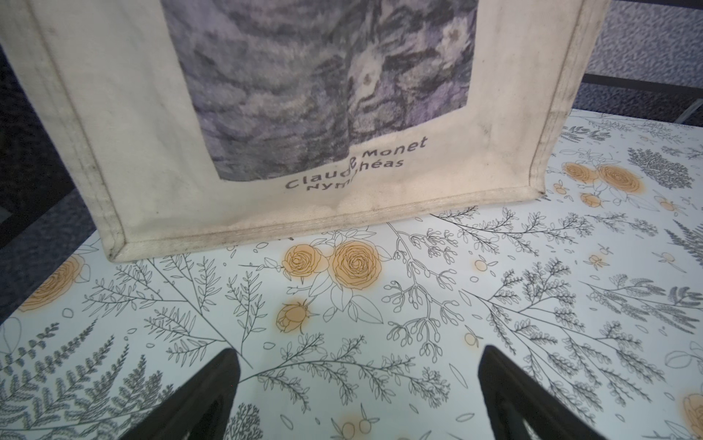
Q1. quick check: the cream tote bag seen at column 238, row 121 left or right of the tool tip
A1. Left.

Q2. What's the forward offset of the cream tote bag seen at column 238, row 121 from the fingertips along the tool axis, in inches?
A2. 2 inches.

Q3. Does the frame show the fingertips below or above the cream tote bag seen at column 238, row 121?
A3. Below.

